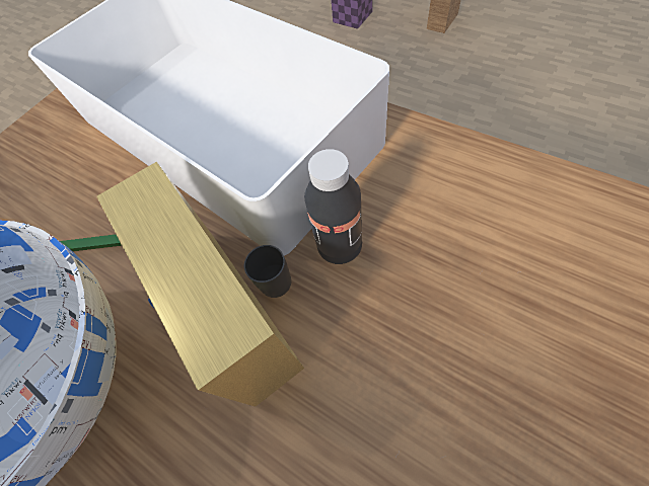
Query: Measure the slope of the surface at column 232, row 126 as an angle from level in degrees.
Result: About 0 deg.
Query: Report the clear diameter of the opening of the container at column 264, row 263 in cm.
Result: About 3.5 centimetres.
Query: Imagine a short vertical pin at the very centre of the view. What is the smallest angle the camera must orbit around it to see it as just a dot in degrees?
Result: About 29 deg.
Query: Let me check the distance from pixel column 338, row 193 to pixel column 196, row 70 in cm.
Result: About 39.3 centimetres.
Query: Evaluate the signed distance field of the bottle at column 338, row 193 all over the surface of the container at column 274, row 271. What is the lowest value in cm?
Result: About 3.5 centimetres.
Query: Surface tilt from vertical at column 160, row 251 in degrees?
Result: About 90 deg.
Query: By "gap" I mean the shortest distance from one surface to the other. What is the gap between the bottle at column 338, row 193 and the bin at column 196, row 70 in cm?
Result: About 1.2 centimetres.
